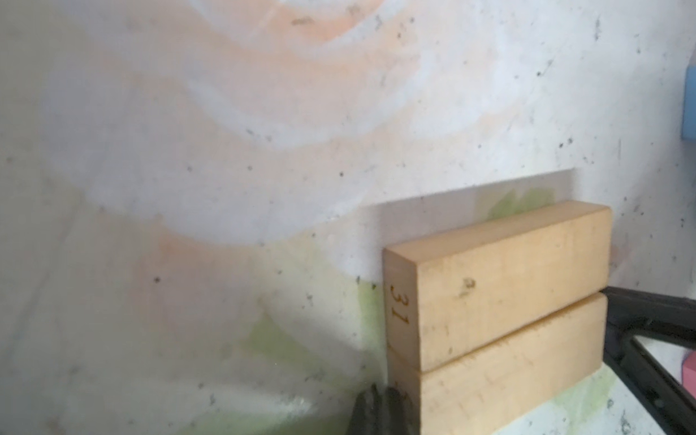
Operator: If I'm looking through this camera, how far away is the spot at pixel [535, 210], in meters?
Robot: 0.115 meters
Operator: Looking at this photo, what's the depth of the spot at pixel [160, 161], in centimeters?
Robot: 7.0 centimeters
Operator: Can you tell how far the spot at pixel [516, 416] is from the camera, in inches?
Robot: 4.1 inches
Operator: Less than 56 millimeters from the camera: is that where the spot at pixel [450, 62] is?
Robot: no
